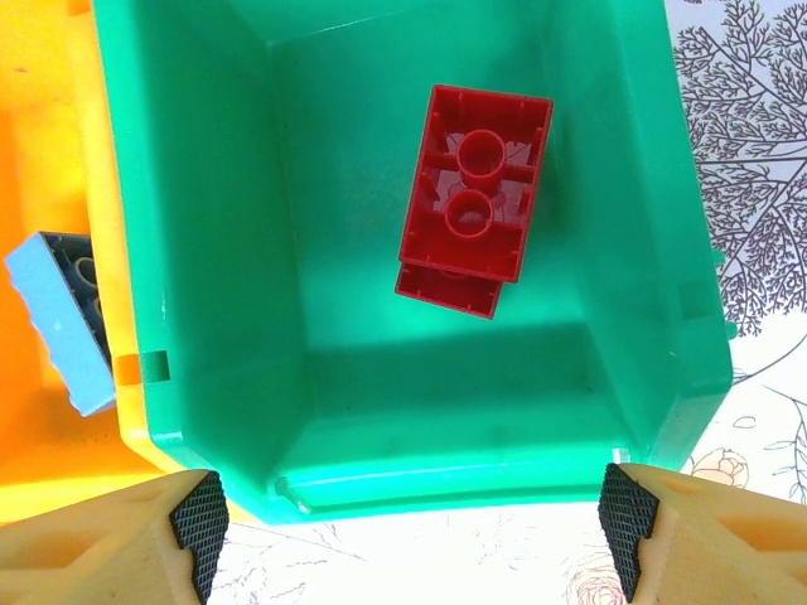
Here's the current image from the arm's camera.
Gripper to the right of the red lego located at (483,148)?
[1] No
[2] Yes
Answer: [1]
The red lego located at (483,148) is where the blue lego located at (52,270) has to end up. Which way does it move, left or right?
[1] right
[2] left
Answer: [1]
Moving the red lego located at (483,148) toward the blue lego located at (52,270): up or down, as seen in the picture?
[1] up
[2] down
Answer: [2]
